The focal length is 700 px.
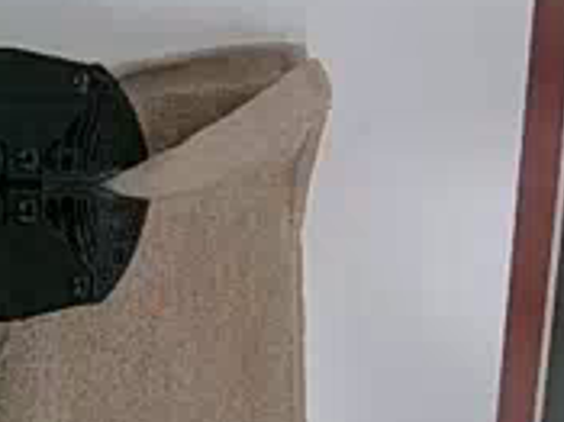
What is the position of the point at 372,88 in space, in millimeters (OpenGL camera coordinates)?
(49, 65, -368)

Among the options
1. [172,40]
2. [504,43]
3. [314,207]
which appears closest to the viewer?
[172,40]

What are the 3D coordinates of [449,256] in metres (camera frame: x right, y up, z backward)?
(0.112, -0.030, -0.457)

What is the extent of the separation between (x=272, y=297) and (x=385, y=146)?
0.122 m

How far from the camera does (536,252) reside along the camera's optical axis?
2.997m

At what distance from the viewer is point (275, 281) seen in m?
0.308

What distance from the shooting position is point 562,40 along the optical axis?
108.28 inches

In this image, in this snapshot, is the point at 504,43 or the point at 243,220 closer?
the point at 243,220

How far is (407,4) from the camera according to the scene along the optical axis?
1.230 ft

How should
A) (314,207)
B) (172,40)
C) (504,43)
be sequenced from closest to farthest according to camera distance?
(172,40) → (314,207) → (504,43)

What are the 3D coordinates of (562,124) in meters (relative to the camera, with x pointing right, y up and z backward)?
(1.234, 0.382, -2.927)

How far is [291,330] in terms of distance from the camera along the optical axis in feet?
1.061

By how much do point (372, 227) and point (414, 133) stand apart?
0.204ft

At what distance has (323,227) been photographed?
35.9 cm

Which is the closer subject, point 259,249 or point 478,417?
point 259,249

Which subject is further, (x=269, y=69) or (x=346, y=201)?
(x=346, y=201)

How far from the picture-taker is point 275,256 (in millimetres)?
305

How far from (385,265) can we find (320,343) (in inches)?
2.47

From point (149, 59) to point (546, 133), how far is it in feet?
9.235

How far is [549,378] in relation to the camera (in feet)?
11.097

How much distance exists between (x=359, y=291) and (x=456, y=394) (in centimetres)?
16.2

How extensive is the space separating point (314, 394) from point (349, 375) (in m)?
0.032

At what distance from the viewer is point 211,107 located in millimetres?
277
